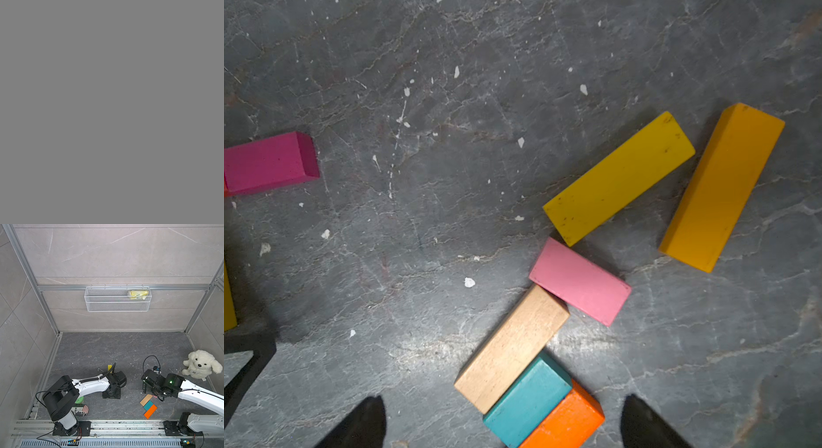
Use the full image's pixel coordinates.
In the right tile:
The magenta block at (268,160) within 30 cm of the fingers' ends?

yes

